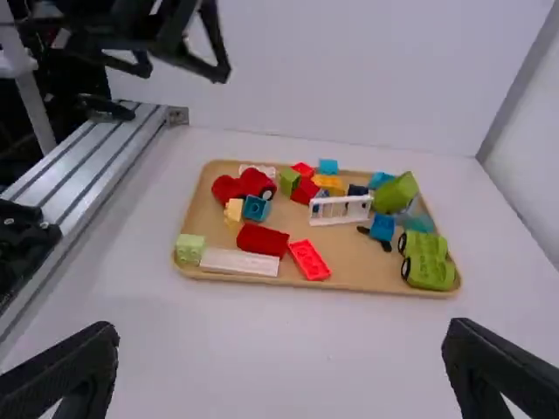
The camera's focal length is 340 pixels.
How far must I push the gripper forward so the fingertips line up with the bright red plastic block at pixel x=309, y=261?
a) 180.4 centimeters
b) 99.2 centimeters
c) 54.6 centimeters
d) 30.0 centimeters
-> d
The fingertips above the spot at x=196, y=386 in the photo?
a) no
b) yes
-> b
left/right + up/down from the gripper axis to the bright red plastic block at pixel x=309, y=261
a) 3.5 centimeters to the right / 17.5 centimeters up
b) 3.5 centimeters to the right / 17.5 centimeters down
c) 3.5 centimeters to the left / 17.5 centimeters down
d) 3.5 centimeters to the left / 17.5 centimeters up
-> b
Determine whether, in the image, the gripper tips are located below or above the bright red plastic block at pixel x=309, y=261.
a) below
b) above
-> a
